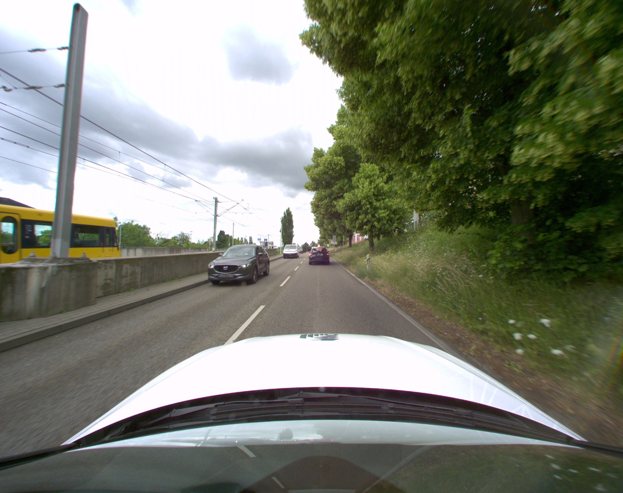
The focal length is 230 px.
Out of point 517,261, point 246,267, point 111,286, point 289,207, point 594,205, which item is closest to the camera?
point 594,205

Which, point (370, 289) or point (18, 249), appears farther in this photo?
point (18, 249)

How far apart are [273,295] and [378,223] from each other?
9653mm

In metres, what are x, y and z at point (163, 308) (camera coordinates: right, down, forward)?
(-3.95, 1.62, 6.05)

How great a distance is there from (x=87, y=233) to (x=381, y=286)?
15.3 meters

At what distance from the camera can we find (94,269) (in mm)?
5787

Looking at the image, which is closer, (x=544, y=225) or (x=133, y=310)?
(x=544, y=225)

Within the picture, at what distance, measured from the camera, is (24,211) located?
969 cm

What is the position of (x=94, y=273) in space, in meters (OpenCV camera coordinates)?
(-5.49, 0.70, 5.79)

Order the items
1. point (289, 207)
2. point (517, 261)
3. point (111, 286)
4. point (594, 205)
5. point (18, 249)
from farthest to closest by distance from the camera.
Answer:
point (289, 207) > point (18, 249) > point (111, 286) > point (517, 261) > point (594, 205)

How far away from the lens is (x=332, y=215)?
19119 millimetres

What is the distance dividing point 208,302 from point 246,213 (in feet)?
76.2

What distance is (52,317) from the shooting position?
4.76 metres

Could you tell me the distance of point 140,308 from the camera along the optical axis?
600 cm

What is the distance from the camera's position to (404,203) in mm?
5917

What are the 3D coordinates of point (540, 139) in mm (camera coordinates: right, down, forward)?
(2185, -1014, 2263)

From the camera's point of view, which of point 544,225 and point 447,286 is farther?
point 447,286

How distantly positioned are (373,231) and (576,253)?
1114 cm

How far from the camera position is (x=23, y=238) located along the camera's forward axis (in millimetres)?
9617

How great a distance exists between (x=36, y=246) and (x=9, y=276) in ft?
28.5

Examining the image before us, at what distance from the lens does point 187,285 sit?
29.0 feet

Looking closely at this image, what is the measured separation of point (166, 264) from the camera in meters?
9.26

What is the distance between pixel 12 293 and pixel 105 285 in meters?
2.14
